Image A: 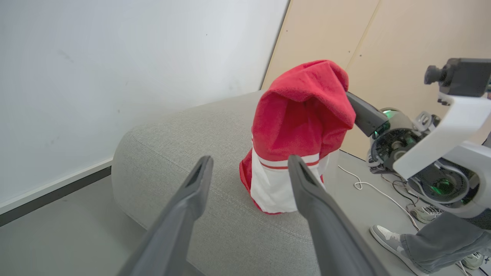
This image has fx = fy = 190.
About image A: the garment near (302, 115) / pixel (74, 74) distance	611 millimeters.
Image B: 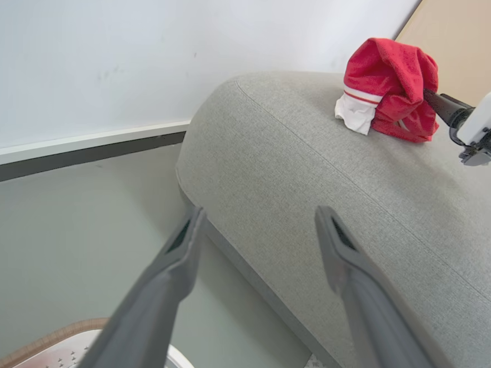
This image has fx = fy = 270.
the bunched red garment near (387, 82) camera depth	366 millimeters.
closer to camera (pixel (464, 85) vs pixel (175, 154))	Pixel (175, 154).
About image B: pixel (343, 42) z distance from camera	1063 millimeters.
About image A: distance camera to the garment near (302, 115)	198 millimeters.
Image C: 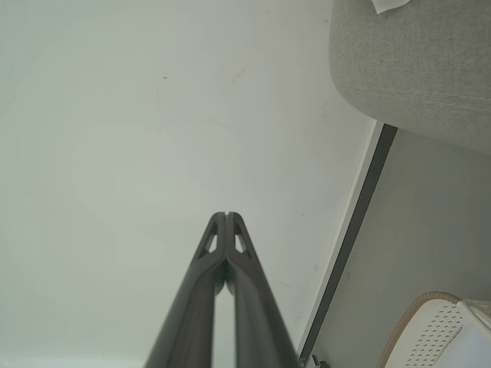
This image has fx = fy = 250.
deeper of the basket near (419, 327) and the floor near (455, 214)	The floor.
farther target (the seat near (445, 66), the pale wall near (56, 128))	The pale wall.
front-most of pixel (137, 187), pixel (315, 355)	Pixel (137, 187).
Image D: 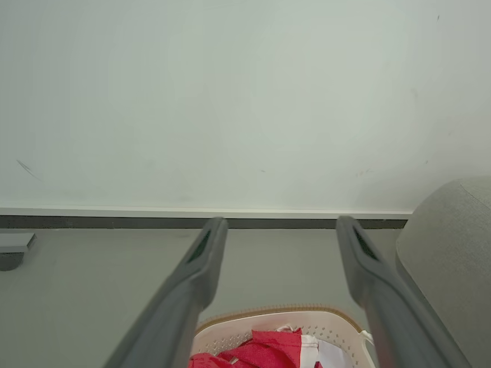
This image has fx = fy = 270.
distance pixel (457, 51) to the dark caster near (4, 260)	1127 millimeters.
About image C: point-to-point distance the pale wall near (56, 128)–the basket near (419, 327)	848 millimeters.
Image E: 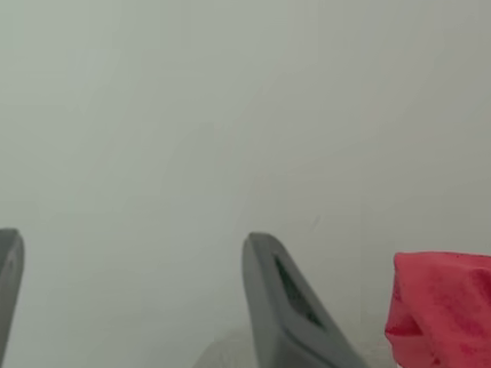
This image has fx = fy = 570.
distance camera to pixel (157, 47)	630 millimeters.
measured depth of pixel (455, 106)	717 millimeters.
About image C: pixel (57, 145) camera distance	587 millimeters.
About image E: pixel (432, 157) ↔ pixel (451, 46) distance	131 millimeters.
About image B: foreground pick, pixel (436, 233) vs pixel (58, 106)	Pixel (436, 233).
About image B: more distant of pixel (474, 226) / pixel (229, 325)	Pixel (229, 325).
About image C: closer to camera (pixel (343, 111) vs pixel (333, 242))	Pixel (343, 111).
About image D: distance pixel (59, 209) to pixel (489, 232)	938 millimeters.
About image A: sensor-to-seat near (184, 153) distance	427 millimeters.
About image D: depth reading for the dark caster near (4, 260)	615 millimeters.
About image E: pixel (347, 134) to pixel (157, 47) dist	249 millimeters.
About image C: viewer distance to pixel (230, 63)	574 millimeters.
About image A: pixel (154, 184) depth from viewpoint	413 millimeters.
